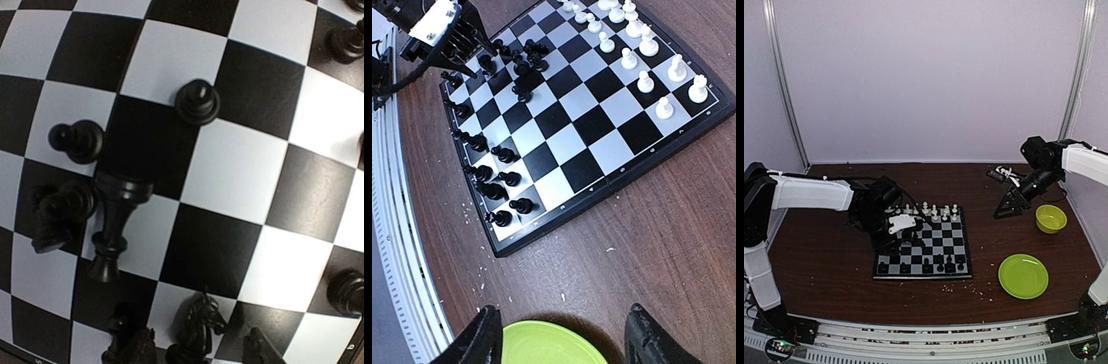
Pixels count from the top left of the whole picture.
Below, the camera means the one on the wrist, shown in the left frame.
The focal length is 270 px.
How far is the upright black knight @ <194, 336> displaced sideways from the gripper fingers?
Left by 0.2 cm.
Depth estimate for the upright black knight @ <194, 336>, please.
Approx. 9.3 cm.
